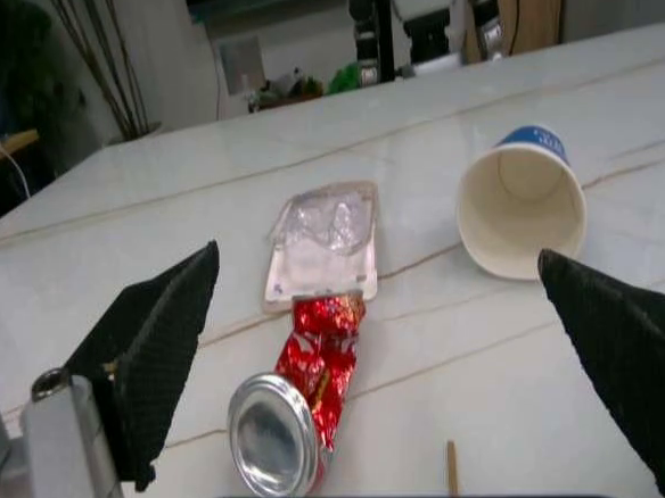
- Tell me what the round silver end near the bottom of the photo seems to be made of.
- It seems to be made of metal.
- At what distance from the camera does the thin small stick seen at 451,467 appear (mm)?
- 192 millimeters.
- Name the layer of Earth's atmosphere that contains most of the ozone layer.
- Most of the ozone layer is in the stratosphere.
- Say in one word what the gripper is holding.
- Nothing
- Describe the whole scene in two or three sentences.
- A pale, veined tabletop holds a cup lying on its side, a shiny crumpled red item with a round silver end, a shallow tray with clear crinkled plastic on it, and a thin stick. Two dark, ridged gripper fingers reach in from the left and right. Some equipment and a plant are visible in the background.
